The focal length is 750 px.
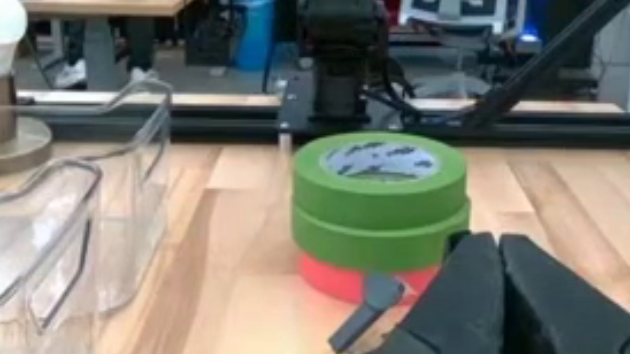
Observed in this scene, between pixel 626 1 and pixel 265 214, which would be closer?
pixel 265 214

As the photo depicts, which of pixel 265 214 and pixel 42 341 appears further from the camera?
pixel 265 214

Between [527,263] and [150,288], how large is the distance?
0.428 metres

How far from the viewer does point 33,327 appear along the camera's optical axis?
32.8 cm

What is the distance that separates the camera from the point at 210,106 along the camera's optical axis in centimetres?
80.5

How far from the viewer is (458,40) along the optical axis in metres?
3.416

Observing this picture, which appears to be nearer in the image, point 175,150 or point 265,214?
point 265,214

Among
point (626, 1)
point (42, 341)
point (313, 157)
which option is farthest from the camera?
point (626, 1)

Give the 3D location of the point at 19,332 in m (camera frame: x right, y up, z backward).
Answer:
(-0.117, -0.062, -0.325)

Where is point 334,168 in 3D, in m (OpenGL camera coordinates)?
(0.015, 0.006, -0.487)

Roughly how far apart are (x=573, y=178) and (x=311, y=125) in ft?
0.846

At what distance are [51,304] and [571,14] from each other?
3352 mm

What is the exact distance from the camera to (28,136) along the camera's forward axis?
721 millimetres

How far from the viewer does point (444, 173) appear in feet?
1.588

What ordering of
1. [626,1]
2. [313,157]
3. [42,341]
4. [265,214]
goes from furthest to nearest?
[626,1] > [265,214] > [313,157] > [42,341]

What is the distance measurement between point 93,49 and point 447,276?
85.75 inches

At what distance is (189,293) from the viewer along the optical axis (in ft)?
1.609

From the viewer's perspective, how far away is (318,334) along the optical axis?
17.41 inches

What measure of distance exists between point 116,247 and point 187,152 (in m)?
0.278

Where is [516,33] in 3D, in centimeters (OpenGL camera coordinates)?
(95.0, 67.7, -338.4)

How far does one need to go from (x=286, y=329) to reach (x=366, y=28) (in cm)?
34.4

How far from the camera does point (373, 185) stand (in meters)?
0.462

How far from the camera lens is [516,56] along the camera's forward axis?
132.09 inches
